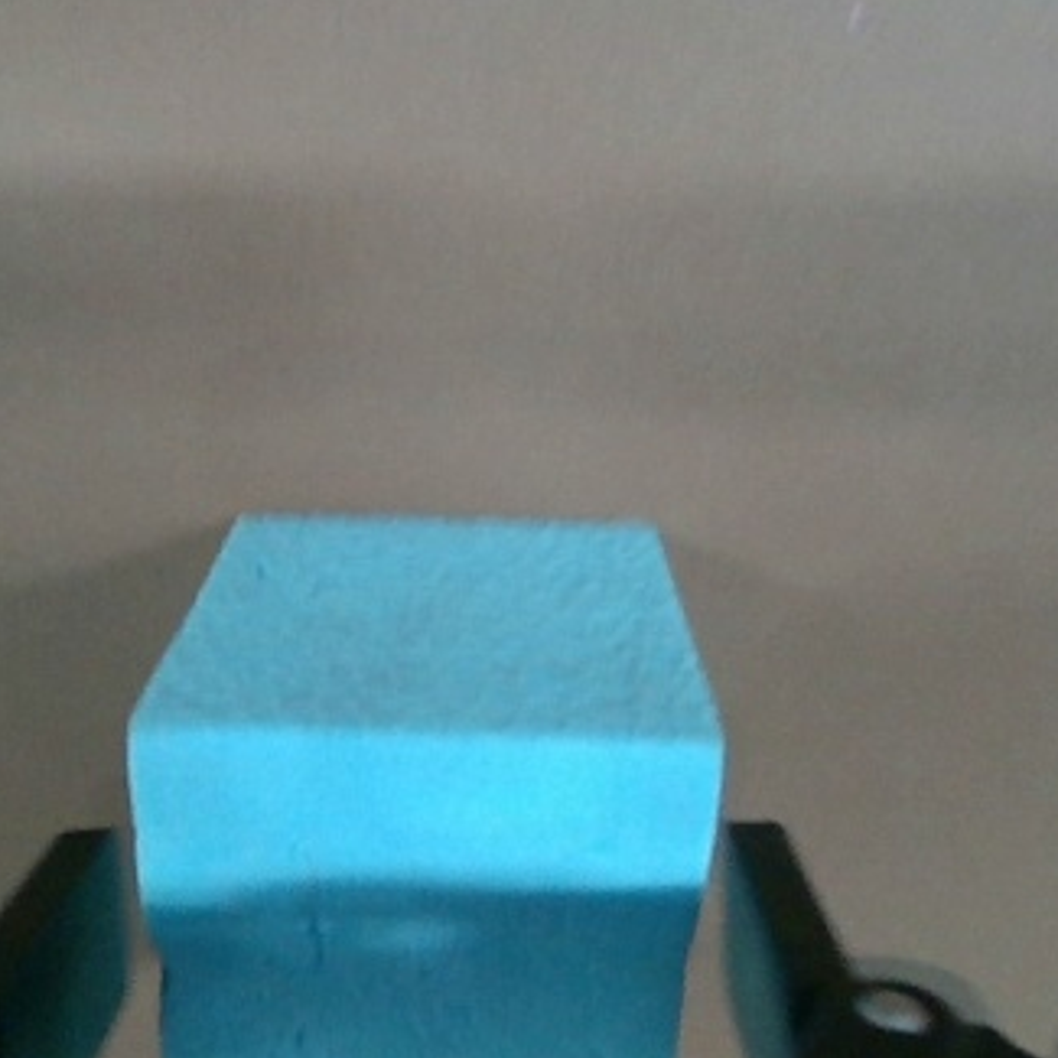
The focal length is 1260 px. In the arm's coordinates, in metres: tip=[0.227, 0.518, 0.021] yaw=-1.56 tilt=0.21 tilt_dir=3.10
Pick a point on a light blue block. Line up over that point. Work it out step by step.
Light blue block: at (424, 753)
Where the gripper would land: (426, 860)
Error right in the image ~ 0.003 m
Error up in the image ~ 0.039 m
Image right, in the arm's axes = (cos(yaw), sin(yaw)) = (cos(-1.56), sin(-1.56)) = (0.011, -1.000)
Image up, in the arm's axes = (-sin(yaw), cos(yaw)) = (1.000, 0.011)
Move = error right * image right + error up * image up = 0.003 * (0.011, -1.000) + 0.039 * (1.000, 0.011) = (0.039, -0.003) m
Target = tip + move = (0.227, 0.518) + (0.039, -0.003) = (0.266, 0.515) m
Distance to move = sqrt(0.039**2 + (-0.003)**2) = 0.039 m
Lined up to begin with (within 0.02 m)? 0.039 >= 0.02, so no
